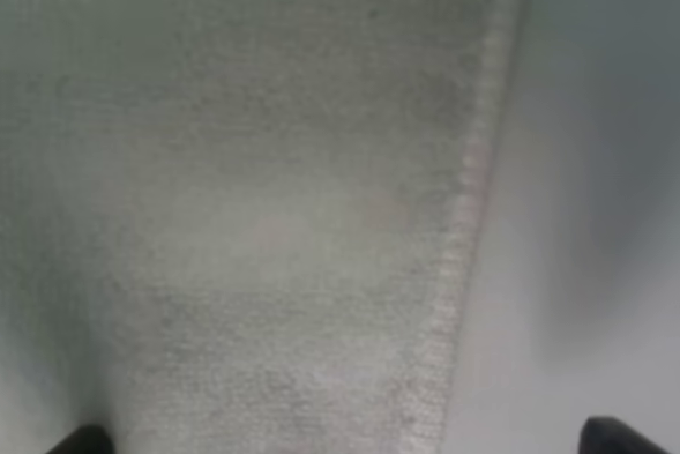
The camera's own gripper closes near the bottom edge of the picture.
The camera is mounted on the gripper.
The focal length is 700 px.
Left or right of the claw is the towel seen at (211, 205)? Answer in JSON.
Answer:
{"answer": "left"}
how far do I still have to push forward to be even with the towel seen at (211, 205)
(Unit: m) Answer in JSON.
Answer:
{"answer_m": 0.013}
